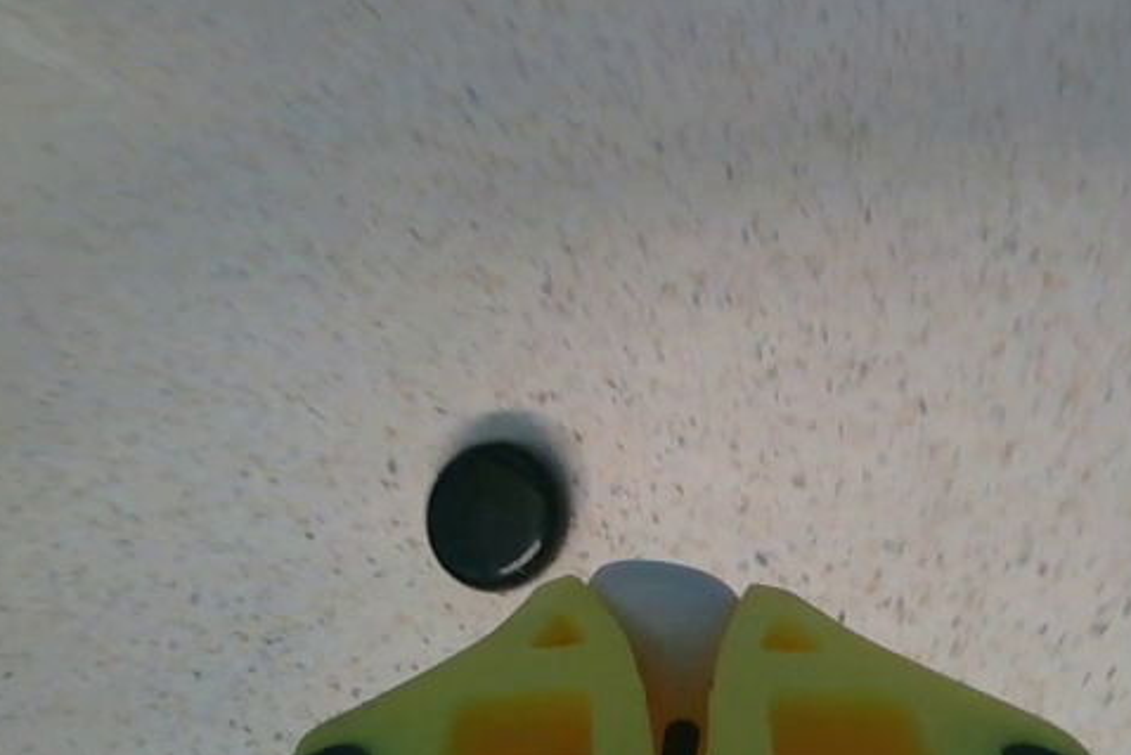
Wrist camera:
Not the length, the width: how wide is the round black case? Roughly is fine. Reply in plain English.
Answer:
Side to side, the width of the round black case is about 5 cm.
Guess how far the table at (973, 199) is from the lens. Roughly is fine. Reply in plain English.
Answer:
Seen from the camera, the table lies at a depth of 29 cm.
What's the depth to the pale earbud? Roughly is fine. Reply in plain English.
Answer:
The distance from the camera to the pale earbud comes out to 9 cm.
